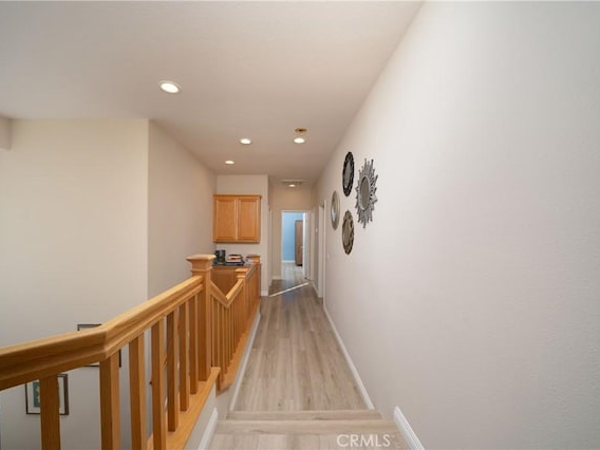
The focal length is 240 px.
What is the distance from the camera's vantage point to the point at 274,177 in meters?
5.64

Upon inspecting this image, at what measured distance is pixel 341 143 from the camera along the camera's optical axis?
3121mm

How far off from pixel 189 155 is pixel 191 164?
145 mm

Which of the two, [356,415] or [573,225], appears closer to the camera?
[573,225]

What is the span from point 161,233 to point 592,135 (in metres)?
3.22

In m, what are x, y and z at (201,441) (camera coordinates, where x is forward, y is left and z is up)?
(1.34, 0.56, -1.21)

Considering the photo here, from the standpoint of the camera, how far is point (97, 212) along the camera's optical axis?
8.15ft

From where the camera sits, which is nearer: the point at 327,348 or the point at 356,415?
the point at 356,415

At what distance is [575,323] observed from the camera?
602mm

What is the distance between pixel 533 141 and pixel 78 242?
138 inches

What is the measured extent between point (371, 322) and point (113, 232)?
2.70m

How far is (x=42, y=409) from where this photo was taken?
0.63 metres

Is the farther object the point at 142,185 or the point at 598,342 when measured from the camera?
the point at 142,185

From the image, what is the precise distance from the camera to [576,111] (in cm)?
60

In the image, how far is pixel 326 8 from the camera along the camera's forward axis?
125 cm

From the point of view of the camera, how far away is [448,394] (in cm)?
107

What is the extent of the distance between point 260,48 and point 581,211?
168cm

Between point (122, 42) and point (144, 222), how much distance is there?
5.29ft

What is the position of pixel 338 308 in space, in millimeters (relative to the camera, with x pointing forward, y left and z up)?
(3269, -511, -1133)

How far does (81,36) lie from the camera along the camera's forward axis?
1.39 m

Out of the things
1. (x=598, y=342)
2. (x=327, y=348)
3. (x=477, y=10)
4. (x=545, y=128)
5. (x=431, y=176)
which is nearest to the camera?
(x=598, y=342)

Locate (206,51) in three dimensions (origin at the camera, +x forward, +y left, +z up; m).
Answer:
(1.54, 0.60, 1.11)

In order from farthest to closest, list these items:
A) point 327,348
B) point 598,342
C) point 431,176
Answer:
point 327,348
point 431,176
point 598,342
